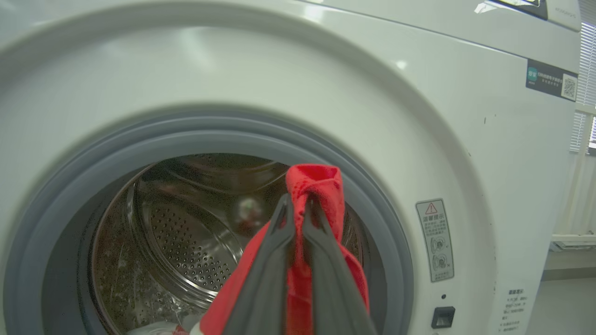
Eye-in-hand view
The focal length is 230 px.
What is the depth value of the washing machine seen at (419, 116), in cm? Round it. It's roughly 17 cm from the lens.
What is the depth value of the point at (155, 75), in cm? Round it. Roughly 15 cm.
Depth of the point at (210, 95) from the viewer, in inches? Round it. 6 in, roughly.
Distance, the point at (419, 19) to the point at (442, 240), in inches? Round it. Straight line: 7 in.
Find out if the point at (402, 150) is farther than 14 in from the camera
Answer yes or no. No.
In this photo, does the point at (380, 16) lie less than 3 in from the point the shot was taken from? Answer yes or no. No.
